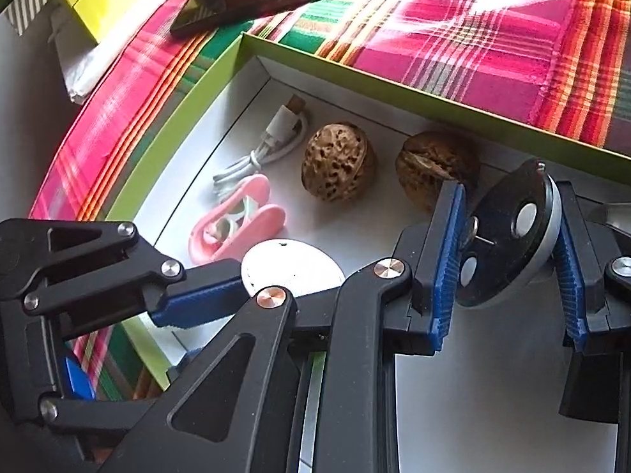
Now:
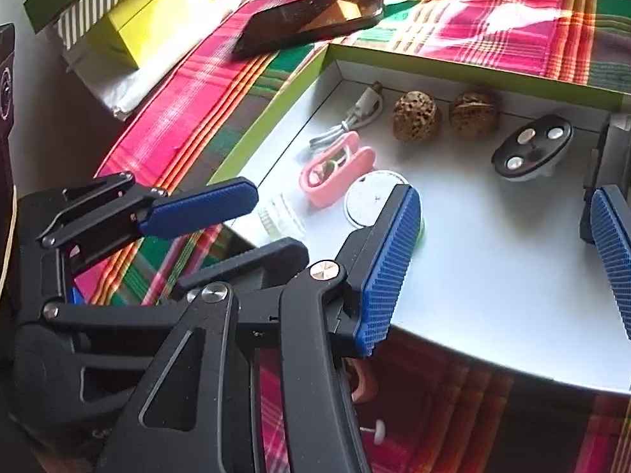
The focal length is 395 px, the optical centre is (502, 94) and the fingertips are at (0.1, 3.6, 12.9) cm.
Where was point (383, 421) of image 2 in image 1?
out of view
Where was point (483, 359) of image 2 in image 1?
out of view
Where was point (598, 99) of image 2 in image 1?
[627, 171]
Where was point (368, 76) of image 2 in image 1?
[295, 81]
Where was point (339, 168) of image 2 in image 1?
[235, 230]
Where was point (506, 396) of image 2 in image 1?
out of view
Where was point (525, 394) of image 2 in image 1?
out of view
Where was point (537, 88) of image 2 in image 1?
[528, 140]
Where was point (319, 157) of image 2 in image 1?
[219, 206]
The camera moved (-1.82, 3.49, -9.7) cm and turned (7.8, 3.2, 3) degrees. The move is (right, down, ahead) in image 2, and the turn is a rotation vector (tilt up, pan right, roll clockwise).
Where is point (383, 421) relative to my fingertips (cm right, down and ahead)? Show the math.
Same point in image 1: out of view, so can't triangulate
Depth: about 12.2 cm
Right of the camera: about -5.2 cm
Down from the camera: about 14.4 cm
Offset = (right, down, depth) - fingertips = (-5.2, 14.4, 12.2) - (0.1, 3.6, 12.9) = (-5.3, 10.8, -0.7) cm
Would the fingertips close on that exact spot? no
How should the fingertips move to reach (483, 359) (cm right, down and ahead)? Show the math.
Same point in image 1: out of view, so can't triangulate
Depth: about 11.8 cm
Right of the camera: about -0.7 cm
Down from the camera: about 9.5 cm
Offset = (right, down, depth) - fingertips = (-0.7, 9.5, 11.8) - (0.1, 3.6, 12.9) = (-0.8, 5.9, -1.1) cm
Would the fingertips close on that exact spot? no
